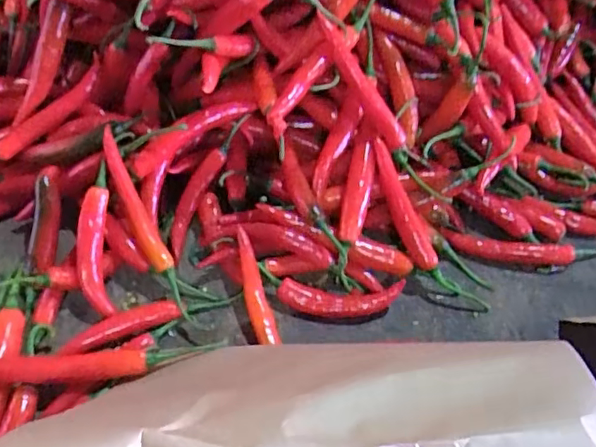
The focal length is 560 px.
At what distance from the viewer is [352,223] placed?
461 mm

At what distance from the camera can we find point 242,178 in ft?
1.626

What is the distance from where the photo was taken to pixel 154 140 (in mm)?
463

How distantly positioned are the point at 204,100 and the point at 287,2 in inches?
4.38

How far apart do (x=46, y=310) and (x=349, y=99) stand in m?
0.305

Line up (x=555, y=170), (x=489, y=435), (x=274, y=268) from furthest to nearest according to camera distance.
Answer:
(x=555, y=170) → (x=274, y=268) → (x=489, y=435)

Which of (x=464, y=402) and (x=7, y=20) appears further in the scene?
(x=7, y=20)

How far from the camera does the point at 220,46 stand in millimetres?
466

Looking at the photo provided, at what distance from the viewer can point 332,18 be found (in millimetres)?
466

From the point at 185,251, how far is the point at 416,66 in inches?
10.74

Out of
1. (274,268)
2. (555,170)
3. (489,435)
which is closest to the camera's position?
(489,435)

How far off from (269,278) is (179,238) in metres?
0.089

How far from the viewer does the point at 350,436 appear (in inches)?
10.44

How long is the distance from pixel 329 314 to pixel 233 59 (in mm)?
230

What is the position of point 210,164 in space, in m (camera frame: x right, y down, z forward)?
(-0.078, -0.053, 0.500)

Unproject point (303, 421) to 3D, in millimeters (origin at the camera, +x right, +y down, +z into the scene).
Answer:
(3, 96, 272)

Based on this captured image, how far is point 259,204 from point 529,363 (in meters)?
0.249

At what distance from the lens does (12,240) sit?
503mm

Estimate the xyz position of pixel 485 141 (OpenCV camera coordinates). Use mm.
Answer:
(176, -77, 529)

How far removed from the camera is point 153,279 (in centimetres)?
47.8

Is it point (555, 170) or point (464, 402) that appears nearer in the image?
point (464, 402)

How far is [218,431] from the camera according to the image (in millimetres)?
272
